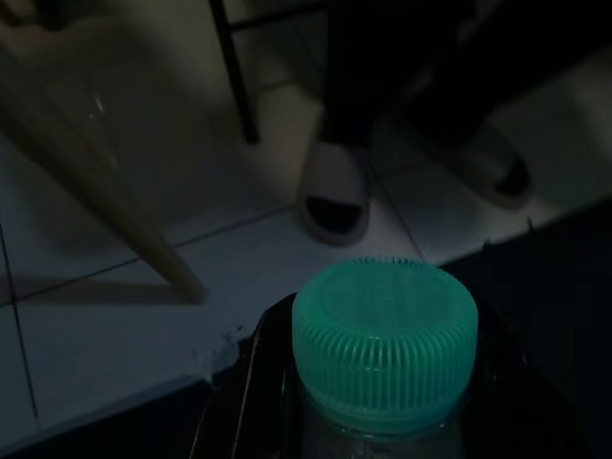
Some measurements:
the green-capped bottle at pixel (386, 346) depth value ... 6.5 centimetres
the spot at (40, 128) vs the spot at (426, 168) nearer camera ... The spot at (40, 128)
camera-to-spot at (173, 12) distance ... 87.0 centimetres
the spot at (48, 391) distance from lens ... 60.0 centimetres
the spot at (256, 203) depth ... 72.6 centimetres
